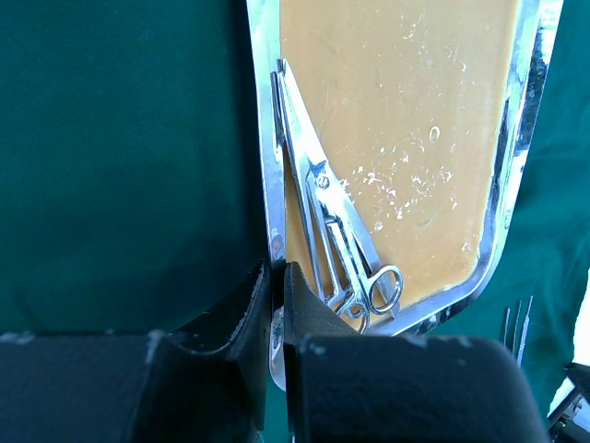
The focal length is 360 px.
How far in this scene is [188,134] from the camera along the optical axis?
0.402 feet

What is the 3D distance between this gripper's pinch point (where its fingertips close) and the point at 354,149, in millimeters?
59

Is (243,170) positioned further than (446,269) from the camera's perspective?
No

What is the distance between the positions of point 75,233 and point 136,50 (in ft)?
0.194

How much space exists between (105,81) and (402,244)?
0.155 metres

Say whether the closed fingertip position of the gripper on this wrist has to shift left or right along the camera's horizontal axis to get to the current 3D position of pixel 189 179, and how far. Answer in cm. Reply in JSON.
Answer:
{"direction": "left", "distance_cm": 3.1}

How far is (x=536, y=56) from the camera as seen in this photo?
7.95 inches

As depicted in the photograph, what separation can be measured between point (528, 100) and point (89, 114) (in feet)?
0.747

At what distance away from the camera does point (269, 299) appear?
0.359ft

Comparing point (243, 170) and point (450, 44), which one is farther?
point (450, 44)

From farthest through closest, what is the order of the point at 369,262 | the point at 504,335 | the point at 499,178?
the point at 504,335, the point at 499,178, the point at 369,262

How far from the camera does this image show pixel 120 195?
0.382 ft

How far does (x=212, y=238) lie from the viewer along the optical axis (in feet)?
0.456

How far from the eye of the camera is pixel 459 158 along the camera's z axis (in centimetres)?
20.1

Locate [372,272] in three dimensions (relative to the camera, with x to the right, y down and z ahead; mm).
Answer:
(40, 23, 180)

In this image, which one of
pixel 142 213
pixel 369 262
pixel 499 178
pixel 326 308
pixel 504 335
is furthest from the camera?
pixel 504 335

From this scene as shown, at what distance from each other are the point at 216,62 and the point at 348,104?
55 millimetres

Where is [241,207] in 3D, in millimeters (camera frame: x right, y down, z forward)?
(-20, -7, 142)

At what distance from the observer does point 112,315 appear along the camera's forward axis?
0.126 m

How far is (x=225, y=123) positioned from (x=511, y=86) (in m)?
0.174

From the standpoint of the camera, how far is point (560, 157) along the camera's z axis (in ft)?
0.909

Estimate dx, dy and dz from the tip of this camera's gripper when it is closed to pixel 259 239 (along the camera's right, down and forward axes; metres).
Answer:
(-0.009, -0.011, 0.002)

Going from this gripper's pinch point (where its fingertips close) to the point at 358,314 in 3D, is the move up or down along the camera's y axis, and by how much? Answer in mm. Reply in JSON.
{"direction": "down", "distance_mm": 27}

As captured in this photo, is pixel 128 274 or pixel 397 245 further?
pixel 397 245

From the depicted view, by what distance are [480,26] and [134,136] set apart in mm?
172

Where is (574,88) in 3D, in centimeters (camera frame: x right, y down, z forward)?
(20.5, -10.0, 26.1)

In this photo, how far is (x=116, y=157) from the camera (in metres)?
0.113
